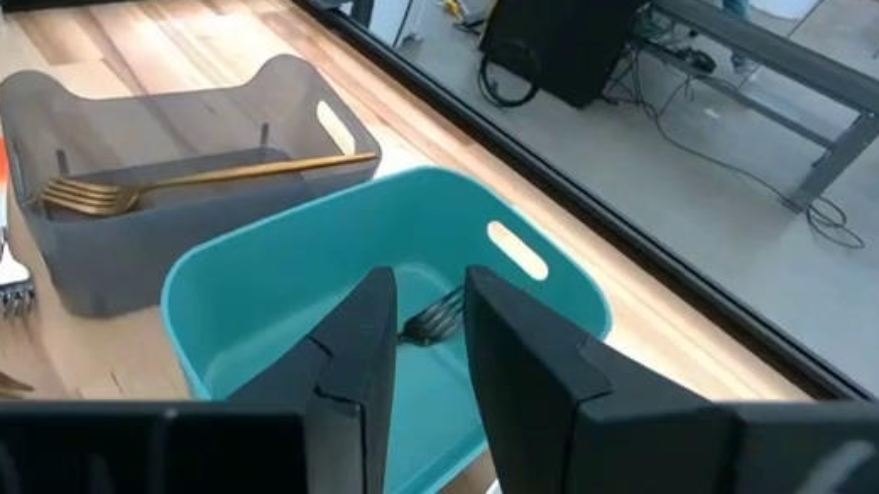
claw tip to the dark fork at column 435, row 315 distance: 24.7 cm.
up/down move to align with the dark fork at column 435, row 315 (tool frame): 14.0 cm down.
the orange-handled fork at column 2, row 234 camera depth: 32.6 cm.
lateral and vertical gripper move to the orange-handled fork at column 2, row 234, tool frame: 23.9 cm left / 8.2 cm down.
